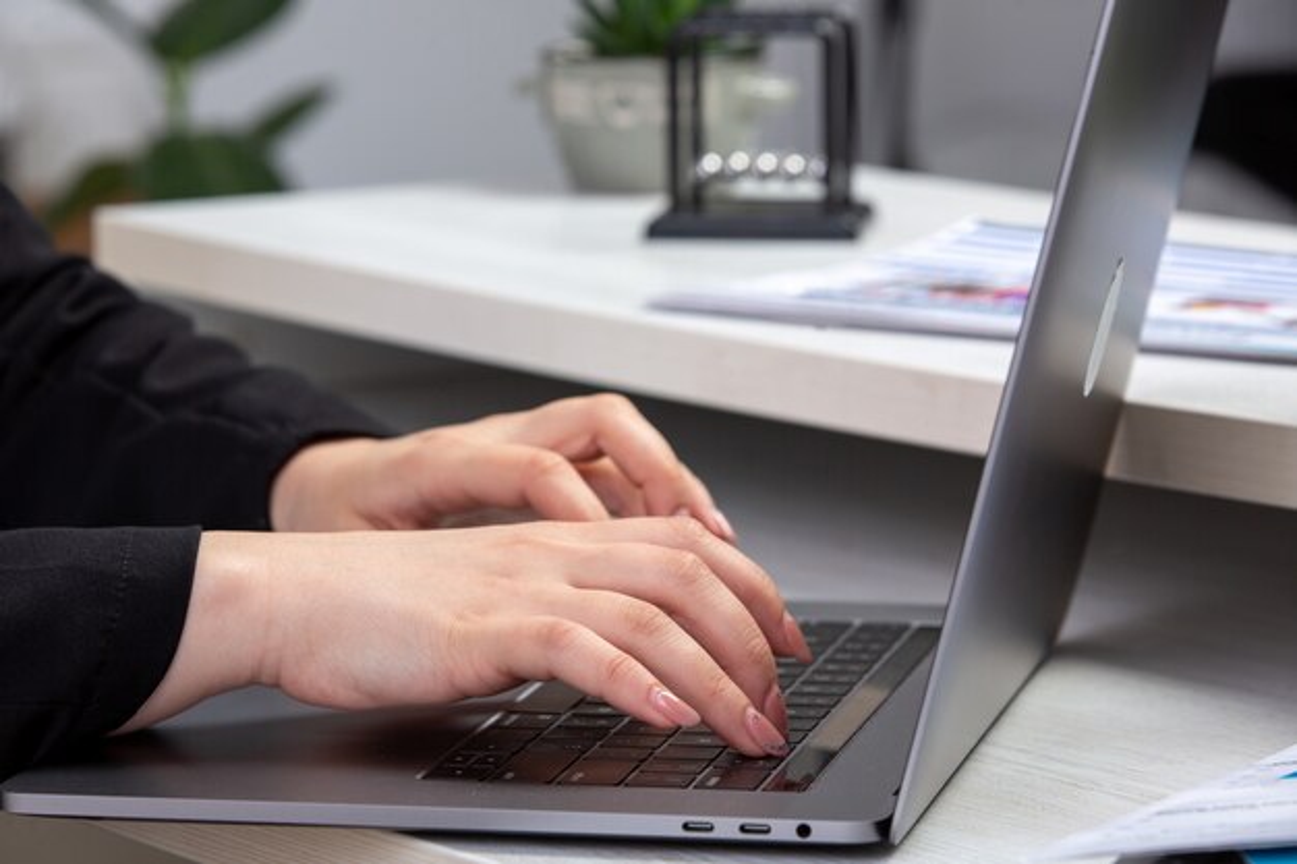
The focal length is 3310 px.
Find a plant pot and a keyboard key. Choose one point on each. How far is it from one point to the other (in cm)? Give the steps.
Plant pot: at (637, 112), depth: about 170.6 cm
Keyboard key: at (535, 767), depth: about 88.7 cm
Difference across the image: about 25.6 cm
Depth difference = 170.6 - 88.7 = 81.9 cm
Distance = sqrt(difference across the image^2 + depth difference^2) = sqrt(25.6^2 + 81.9^2) = 85.8 cm
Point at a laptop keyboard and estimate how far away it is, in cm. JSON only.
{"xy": [670, 751], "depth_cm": 90.1}
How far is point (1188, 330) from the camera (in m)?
1.129
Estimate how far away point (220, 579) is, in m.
0.925
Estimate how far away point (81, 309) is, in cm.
124.9
